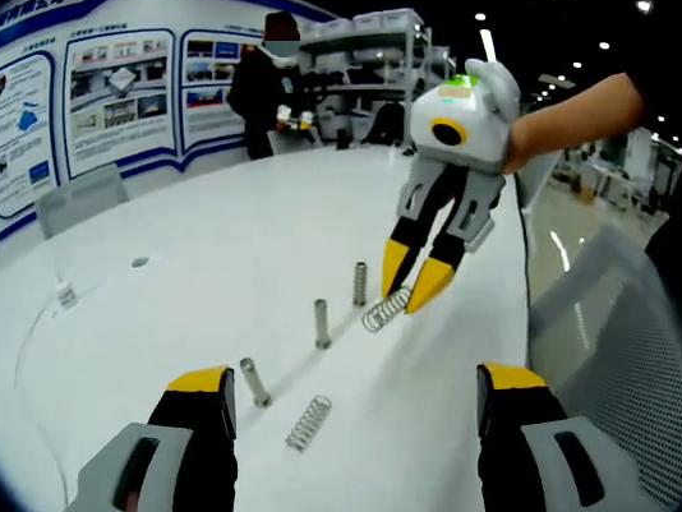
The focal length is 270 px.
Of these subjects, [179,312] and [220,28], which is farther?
[220,28]

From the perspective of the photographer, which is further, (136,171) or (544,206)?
(544,206)

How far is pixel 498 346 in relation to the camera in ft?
0.850

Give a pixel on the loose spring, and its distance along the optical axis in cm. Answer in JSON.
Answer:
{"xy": [307, 421], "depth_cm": 19.4}

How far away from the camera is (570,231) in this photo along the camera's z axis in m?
2.162

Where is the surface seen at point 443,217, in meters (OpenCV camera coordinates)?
(0.236, -0.087, 0.585)

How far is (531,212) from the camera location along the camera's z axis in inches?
33.14

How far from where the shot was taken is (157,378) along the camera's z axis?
217 millimetres

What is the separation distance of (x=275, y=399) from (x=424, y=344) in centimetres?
16.5

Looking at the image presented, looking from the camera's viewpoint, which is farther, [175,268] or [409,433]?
[175,268]

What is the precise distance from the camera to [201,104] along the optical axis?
183.7 cm

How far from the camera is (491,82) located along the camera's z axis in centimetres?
13.6

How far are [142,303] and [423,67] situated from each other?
2907 millimetres

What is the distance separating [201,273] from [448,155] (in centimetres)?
38.1

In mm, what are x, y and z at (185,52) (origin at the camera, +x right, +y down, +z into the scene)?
(-1308, -1641, 1475)

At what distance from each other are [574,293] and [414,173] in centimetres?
25.2

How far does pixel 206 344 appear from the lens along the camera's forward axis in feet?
0.884

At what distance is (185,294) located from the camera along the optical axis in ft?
1.124
